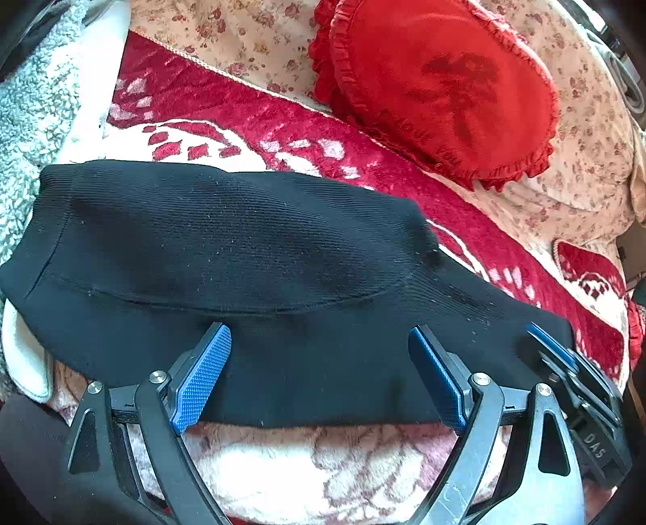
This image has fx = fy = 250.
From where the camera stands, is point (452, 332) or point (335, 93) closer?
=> point (452, 332)
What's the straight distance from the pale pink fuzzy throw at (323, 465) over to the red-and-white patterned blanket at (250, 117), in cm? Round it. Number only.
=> 30
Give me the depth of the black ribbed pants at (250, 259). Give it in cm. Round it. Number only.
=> 13
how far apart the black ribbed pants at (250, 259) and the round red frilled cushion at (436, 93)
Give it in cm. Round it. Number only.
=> 29
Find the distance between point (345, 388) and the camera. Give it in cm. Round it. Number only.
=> 12
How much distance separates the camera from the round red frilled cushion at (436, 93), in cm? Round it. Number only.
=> 23
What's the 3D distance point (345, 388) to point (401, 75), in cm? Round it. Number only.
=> 32
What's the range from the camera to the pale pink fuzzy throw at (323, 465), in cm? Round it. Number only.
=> 12
